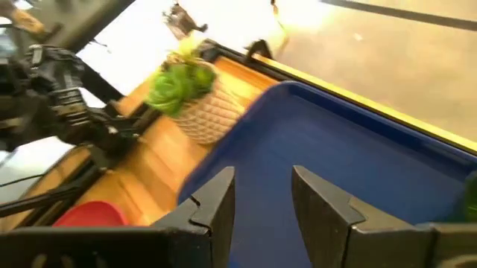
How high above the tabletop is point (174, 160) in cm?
Its height is 0.0 centimeters.

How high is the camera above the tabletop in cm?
The camera is at 42.6 centimeters.

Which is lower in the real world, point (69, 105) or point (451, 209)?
Point (451, 209) is lower.

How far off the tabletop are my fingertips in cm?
The drop is 32.4 centimeters.

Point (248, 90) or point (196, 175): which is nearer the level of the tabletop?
Point (248, 90) is lower.

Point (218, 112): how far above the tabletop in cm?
Its height is 8.1 centimeters.

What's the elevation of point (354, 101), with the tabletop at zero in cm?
Its height is 2.3 centimeters.

